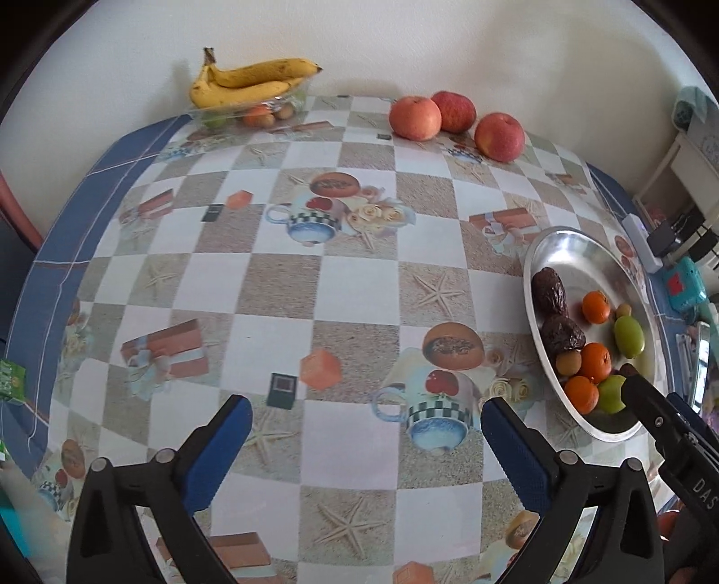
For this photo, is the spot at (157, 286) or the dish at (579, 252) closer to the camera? spot at (157, 286)
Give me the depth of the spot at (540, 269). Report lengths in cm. 24.0
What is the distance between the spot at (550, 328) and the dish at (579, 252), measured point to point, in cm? 14.2
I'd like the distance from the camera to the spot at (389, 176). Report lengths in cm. 27.8
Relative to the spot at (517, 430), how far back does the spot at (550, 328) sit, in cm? 11.6
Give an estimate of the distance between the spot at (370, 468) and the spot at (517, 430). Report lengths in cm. 12.0
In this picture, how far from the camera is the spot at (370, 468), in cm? 16.8
